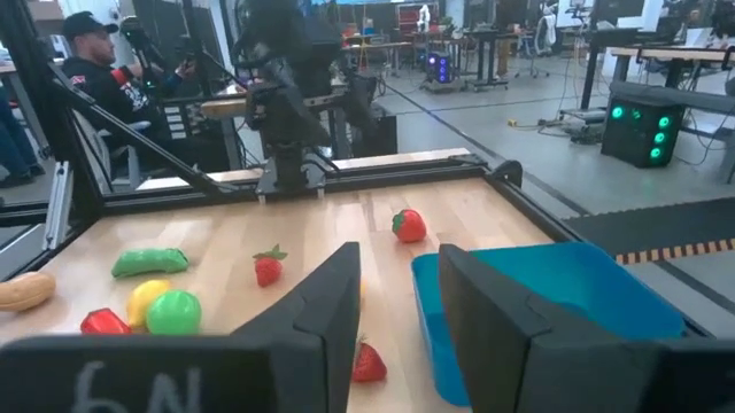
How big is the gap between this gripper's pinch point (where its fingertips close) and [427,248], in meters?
0.405

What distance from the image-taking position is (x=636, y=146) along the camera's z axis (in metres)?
2.847

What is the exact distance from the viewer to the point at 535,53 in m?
4.842

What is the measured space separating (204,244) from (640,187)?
2.855m

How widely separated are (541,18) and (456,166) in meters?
4.995

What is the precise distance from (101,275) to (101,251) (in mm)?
79

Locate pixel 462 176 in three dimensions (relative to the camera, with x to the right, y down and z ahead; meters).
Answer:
(0.183, -0.057, 0.721)

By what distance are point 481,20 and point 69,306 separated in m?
5.293

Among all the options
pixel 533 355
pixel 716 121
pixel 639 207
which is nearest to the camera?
pixel 533 355

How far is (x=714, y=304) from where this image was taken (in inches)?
58.33

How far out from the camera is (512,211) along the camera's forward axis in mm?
584

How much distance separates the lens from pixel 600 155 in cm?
314.7

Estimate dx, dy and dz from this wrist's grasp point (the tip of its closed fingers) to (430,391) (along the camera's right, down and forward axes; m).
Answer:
(0.041, 0.136, 0.197)

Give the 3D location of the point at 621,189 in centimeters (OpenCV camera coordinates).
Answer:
(170.9, -10.5, 247.8)

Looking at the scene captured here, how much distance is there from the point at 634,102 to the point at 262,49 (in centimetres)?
328.1

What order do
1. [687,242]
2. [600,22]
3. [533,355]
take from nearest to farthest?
1. [533,355]
2. [687,242]
3. [600,22]

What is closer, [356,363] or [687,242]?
[356,363]

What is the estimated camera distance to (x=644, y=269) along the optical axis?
1717 millimetres

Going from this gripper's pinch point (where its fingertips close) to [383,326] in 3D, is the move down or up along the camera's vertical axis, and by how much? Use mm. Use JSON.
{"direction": "down", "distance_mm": 105}

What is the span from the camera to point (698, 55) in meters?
2.272

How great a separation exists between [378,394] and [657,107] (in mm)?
3261

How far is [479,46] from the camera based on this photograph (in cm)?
486.6

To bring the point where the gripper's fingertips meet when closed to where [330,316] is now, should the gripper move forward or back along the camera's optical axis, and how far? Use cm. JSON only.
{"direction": "back", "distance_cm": 4.4}

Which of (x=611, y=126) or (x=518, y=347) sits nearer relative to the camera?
(x=518, y=347)

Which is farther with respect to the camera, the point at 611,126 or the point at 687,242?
the point at 611,126

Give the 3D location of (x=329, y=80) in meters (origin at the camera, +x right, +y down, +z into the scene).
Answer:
(-0.049, -0.157, 0.468)

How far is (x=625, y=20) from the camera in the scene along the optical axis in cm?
323.1
